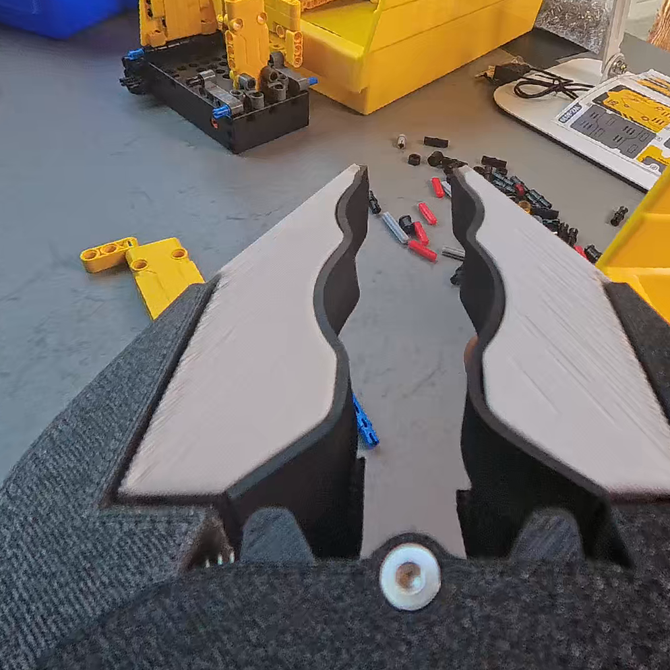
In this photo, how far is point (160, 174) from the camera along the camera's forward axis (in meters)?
0.303

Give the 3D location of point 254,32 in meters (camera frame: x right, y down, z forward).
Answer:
(-0.045, -0.170, 0.287)

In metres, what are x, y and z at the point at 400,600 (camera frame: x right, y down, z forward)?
(0.007, 0.024, 0.057)

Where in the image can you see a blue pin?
(362, 419)

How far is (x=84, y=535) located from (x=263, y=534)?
19mm

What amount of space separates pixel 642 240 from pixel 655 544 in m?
0.160

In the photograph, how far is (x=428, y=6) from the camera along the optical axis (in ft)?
1.032

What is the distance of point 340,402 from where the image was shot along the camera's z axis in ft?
0.253

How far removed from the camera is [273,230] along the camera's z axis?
0.109m

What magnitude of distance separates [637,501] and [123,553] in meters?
0.056

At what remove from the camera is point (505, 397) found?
74mm

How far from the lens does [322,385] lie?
0.079 meters

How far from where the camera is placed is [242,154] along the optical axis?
0.318m

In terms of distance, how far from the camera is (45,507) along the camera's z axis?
0.072 m
